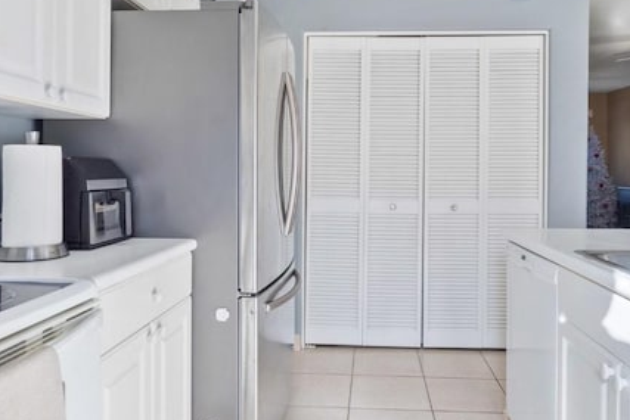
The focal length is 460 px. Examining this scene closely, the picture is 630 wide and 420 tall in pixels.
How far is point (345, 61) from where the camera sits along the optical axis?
298 cm

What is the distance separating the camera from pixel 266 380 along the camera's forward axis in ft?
6.09

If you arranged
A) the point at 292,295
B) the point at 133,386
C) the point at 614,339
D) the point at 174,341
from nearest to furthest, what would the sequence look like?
the point at 614,339 < the point at 133,386 < the point at 174,341 < the point at 292,295

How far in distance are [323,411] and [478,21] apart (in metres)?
2.52

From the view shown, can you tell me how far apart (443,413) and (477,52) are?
2.14 meters

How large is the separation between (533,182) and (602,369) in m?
1.96

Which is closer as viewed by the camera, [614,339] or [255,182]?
[614,339]

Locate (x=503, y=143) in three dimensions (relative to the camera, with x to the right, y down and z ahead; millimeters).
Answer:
(1237, -435, 2906)

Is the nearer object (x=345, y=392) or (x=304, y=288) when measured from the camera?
(x=345, y=392)

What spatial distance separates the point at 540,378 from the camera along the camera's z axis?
1.61m

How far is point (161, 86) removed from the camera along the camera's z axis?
171 centimetres

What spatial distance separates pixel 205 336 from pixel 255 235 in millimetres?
405

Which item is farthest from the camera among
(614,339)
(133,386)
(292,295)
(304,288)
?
(304,288)

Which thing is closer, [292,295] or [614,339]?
[614,339]

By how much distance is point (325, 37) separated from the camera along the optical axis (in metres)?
2.99

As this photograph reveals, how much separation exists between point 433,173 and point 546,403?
168 centimetres

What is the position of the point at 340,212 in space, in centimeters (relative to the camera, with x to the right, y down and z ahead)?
(17, 1, 307)

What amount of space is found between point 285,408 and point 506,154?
2.00 metres

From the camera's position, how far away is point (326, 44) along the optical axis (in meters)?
2.99

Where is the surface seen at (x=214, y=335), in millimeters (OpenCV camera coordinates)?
(-356, 446, 1736)

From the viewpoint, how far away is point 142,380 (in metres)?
1.40

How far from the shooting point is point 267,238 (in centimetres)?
184

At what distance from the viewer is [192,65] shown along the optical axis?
66.2 inches
